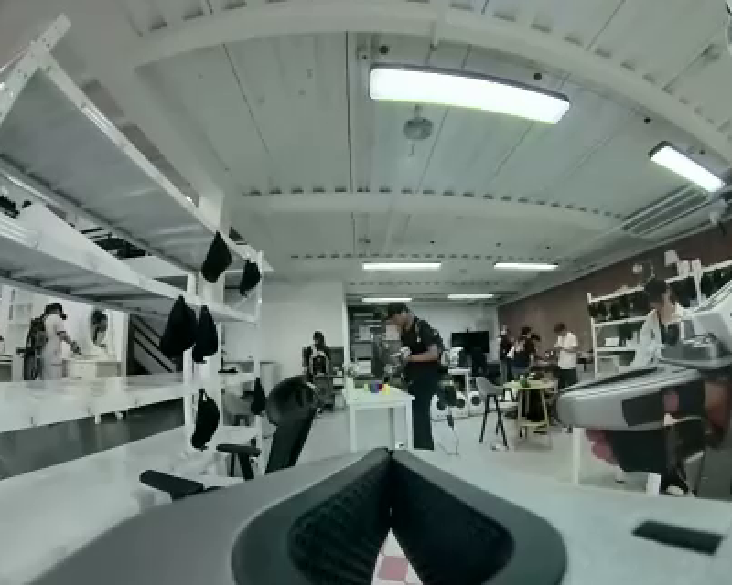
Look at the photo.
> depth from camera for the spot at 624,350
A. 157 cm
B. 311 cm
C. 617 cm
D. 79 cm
B.
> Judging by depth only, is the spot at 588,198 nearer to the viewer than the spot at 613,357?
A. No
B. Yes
B.
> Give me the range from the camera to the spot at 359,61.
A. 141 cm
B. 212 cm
A.
